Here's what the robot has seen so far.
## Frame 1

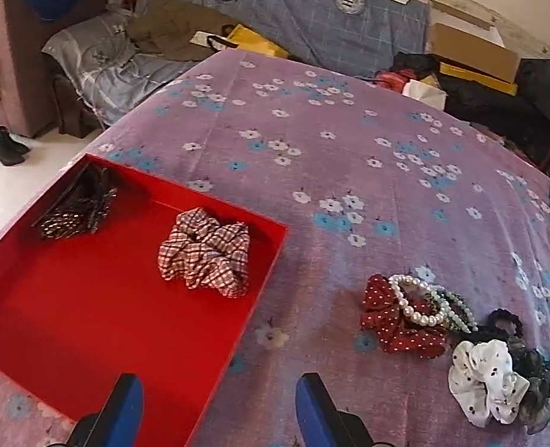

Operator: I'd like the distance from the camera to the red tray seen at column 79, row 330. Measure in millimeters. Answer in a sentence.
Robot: In camera coordinates, the red tray seen at column 79, row 330 has a depth of 263 mm.
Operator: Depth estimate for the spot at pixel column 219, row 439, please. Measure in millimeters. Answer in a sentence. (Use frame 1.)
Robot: The depth of the spot at pixel column 219, row 439 is 232 mm.
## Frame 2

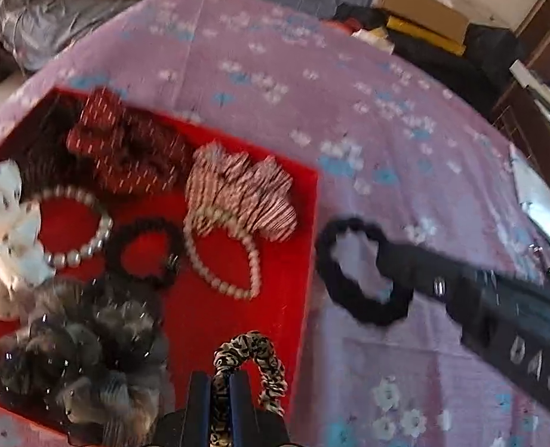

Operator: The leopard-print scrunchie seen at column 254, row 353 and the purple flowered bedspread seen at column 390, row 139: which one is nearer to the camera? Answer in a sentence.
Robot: Out of the leopard-print scrunchie seen at column 254, row 353 and the purple flowered bedspread seen at column 390, row 139, closest to the camera is the leopard-print scrunchie.
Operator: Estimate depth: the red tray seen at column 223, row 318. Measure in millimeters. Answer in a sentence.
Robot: The picture puts the red tray seen at column 223, row 318 at a depth of 226 mm.
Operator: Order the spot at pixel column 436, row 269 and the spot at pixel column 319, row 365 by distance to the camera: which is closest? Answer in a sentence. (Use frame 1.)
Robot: Between the spot at pixel column 436, row 269 and the spot at pixel column 319, row 365, the one that comes first in depth is the spot at pixel column 319, row 365.
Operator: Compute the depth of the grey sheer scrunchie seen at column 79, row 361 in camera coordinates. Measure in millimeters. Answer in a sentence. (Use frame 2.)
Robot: The grey sheer scrunchie seen at column 79, row 361 is at a depth of 134 mm.
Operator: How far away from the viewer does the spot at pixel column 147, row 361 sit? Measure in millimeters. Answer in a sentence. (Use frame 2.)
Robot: The spot at pixel column 147, row 361 lies at roughly 161 mm from the camera.
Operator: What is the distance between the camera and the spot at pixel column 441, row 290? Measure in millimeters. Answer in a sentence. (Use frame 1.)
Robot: The camera sees the spot at pixel column 441, row 290 at a depth of 353 mm.
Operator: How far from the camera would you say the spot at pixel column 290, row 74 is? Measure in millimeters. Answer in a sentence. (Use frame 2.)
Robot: The picture puts the spot at pixel column 290, row 74 at a depth of 464 mm.
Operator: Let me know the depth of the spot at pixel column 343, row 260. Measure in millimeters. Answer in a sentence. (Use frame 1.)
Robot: Relative to the camera, the spot at pixel column 343, row 260 sits at a depth of 374 mm.
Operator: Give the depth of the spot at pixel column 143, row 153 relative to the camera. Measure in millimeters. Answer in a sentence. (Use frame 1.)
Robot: The estimated depth of the spot at pixel column 143, row 153 from the camera is 437 mm.
